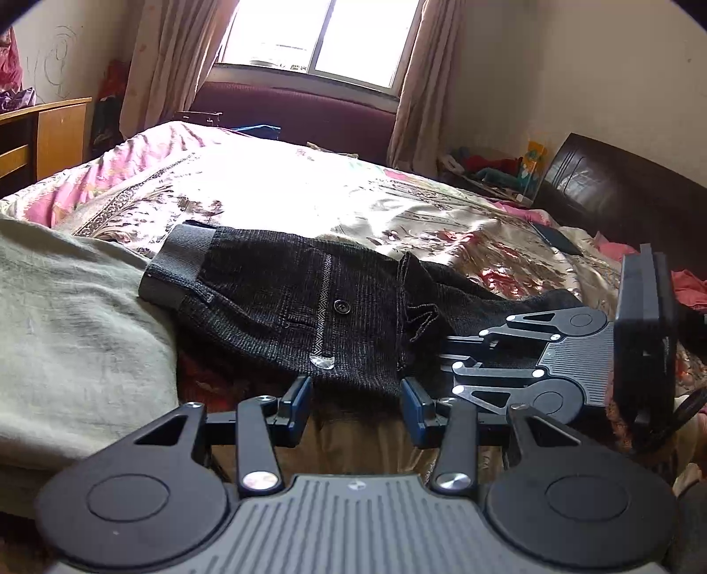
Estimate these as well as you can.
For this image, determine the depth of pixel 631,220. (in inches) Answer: About 41.9 in.
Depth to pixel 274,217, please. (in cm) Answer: About 44.9 cm.
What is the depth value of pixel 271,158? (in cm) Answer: About 84.5 cm.
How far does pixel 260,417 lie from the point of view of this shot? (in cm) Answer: About 9.0 cm.
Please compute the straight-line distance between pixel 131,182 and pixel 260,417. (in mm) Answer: About 583 mm.
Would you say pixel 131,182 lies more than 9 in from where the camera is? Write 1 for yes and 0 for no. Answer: 1
